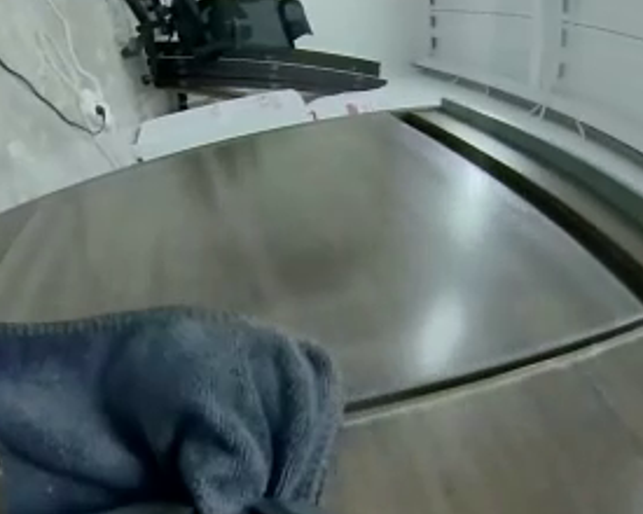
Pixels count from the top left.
Prompt: I'm trying to figure out how much farther back point (x=517, y=157) is than the soft blue cloth at (x=141, y=407). Any idea, in millimetres? Roughly is fine.
Response: 228 mm

Prompt: I'm trying to figure out how much farther back point (x=36, y=216) is than point (x=150, y=405). Any idea, in millimetres? Roughly is fine.
Response: 227 mm

Prompt: I'm trying to figure out how much farther back point (x=239, y=153) is than point (x=101, y=487). Any idea, in millimetres? Roughly is fine.
Response: 286 mm

Prompt: I'm trying to figure out how much farther back point (x=424, y=260) is than point (x=202, y=459). Any idea, in millimetres? Roughly is fine.
Response: 117 mm

Prompt: distance the soft blue cloth at (x=141, y=407) and point (x=424, y=260)
Measure in millimetres. Roughly is fine.
Response: 165 mm

Prompt: Kindly provide the distance between point (x=150, y=405) and point (x=517, y=157). Measure in millimetres. Roughly is fine.
Response: 356 mm

